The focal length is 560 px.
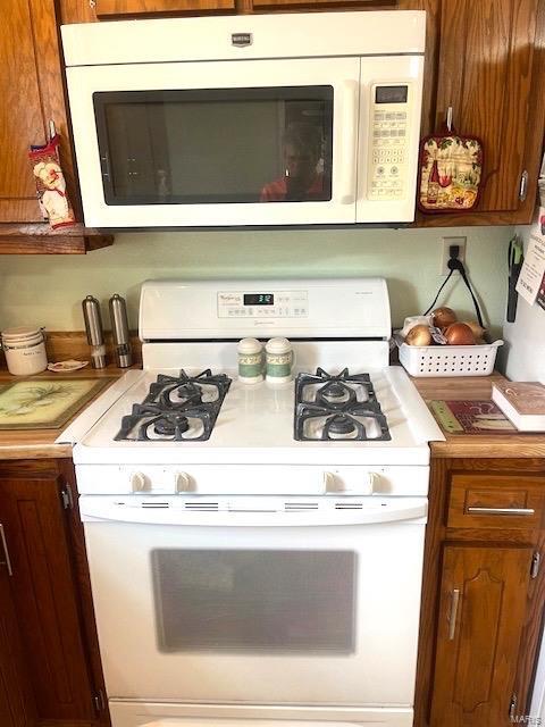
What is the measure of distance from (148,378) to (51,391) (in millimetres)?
260

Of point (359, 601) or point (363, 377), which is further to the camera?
point (363, 377)

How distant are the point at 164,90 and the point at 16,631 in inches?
51.8

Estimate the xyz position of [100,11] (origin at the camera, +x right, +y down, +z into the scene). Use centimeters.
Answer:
(-37, -76, 122)

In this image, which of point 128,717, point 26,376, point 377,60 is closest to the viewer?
point 377,60

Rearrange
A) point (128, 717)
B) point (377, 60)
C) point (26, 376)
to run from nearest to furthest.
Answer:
point (377, 60) → point (128, 717) → point (26, 376)

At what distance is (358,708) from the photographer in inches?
52.7

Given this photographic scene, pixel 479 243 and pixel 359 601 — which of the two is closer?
pixel 359 601

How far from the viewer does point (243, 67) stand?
1.19 metres

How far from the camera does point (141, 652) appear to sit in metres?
1.32

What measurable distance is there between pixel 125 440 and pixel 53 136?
28.2 inches

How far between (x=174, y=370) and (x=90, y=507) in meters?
0.52

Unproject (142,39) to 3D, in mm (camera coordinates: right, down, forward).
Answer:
(-275, -684, 1184)

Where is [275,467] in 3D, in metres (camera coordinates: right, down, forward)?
(0.01, 0.22, 1.16)

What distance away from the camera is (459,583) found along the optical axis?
129 cm

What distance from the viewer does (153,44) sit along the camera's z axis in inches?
46.7

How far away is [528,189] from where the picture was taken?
1.32 m

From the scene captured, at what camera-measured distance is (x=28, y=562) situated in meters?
1.32

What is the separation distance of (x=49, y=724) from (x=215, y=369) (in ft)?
3.40

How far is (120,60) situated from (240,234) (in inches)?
22.6

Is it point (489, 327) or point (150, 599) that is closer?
point (150, 599)

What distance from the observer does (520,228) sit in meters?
1.53

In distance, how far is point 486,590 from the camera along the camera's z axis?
1288 millimetres
